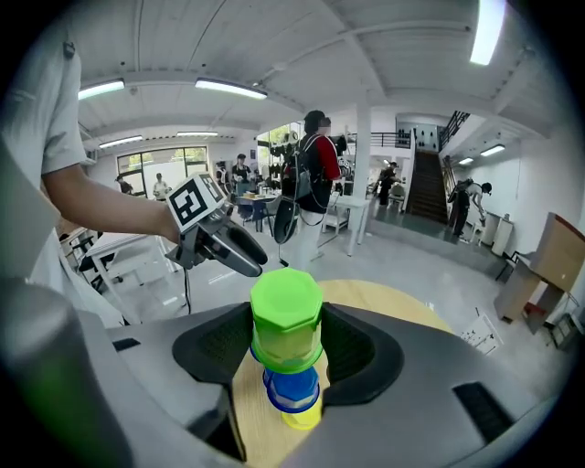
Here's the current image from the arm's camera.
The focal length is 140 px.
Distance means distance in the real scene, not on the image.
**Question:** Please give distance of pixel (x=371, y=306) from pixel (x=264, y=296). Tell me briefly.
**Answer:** Straight-line distance, pixel (x=371, y=306) to pixel (x=264, y=296): 0.41 m.

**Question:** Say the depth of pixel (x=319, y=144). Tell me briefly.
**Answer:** The distance from the camera to pixel (x=319, y=144) is 0.92 m.

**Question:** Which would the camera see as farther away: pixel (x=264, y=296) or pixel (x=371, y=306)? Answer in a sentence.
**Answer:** Depth comparison of pixel (x=264, y=296) and pixel (x=371, y=306): the farther is pixel (x=371, y=306).

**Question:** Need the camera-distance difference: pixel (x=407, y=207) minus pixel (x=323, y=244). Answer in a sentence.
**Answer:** Compared with pixel (x=323, y=244), pixel (x=407, y=207) is farther from the lens by 1.00 m.

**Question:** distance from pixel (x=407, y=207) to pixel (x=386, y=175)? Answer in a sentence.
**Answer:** The real-world distance between pixel (x=407, y=207) and pixel (x=386, y=175) is approximately 1.12 m.

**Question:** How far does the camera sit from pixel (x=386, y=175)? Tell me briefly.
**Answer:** Pixel (x=386, y=175) is at a depth of 3.31 m.

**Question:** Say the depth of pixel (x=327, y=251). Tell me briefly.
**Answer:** From the lens, pixel (x=327, y=251) is about 2.03 m away.

